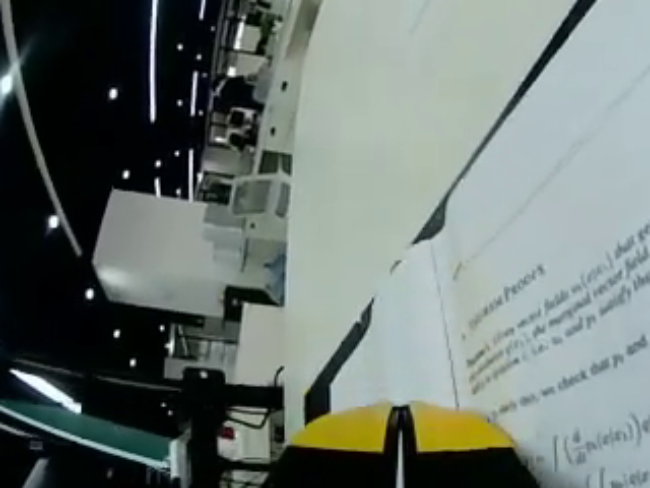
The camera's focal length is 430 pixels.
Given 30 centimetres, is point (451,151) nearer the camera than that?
yes
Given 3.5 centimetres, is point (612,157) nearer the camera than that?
no
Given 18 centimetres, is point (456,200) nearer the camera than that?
yes
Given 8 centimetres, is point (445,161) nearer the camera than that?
no
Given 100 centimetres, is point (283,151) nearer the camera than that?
no
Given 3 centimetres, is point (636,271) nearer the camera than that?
no
